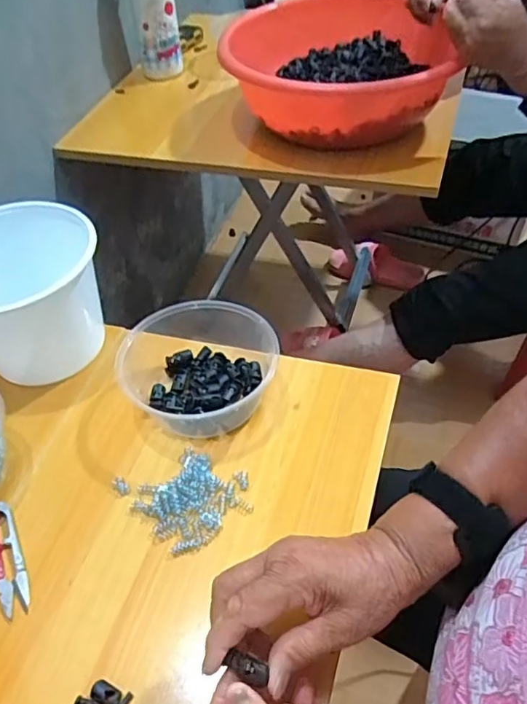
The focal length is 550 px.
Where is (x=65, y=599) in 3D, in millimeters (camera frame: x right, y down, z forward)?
(-152, 191, 390)

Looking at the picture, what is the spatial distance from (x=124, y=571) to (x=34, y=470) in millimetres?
141

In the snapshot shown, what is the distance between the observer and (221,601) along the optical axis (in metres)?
0.311

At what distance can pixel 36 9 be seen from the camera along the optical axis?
85.6 centimetres

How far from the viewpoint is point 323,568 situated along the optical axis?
0.299m

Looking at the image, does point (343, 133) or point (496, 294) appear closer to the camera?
point (343, 133)

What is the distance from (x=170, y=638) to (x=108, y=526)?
11.0cm

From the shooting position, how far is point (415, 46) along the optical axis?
941 millimetres

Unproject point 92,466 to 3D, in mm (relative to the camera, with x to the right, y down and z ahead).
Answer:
(-156, 106, 483)

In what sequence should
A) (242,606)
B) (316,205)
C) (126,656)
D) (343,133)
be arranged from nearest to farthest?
(242,606)
(126,656)
(343,133)
(316,205)

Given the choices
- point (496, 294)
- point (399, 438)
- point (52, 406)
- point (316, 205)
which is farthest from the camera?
point (316, 205)

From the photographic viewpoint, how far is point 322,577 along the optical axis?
0.296 meters

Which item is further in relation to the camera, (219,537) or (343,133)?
(343,133)

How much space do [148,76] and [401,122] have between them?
0.489 m

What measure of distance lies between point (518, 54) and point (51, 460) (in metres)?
0.717

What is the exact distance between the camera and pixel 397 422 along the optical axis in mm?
1113

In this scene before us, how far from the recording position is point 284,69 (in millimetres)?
954

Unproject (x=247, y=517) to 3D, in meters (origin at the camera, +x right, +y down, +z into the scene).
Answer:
(-0.014, 0.137, 0.433)

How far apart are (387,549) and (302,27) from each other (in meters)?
0.884

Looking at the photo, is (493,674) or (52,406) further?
(52,406)

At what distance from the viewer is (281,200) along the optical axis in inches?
42.76

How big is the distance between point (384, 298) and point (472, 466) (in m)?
1.145

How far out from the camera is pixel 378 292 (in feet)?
4.749
